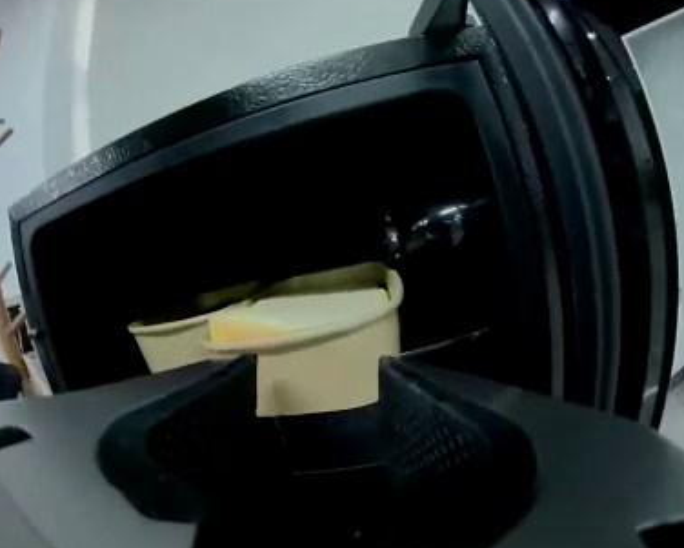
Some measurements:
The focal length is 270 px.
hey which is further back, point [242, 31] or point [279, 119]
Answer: Point [242, 31]
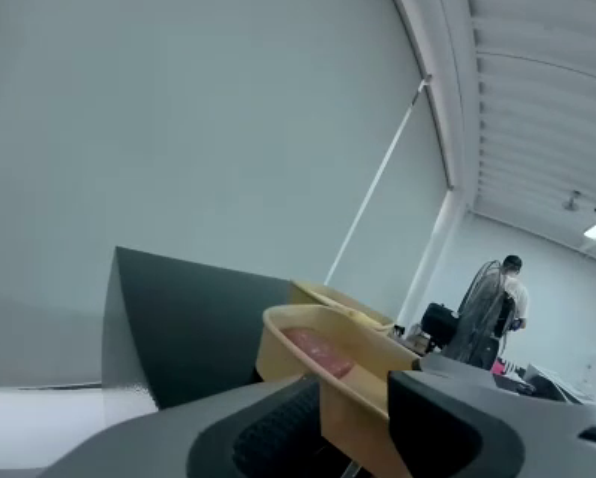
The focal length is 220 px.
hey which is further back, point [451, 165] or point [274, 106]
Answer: Point [451, 165]
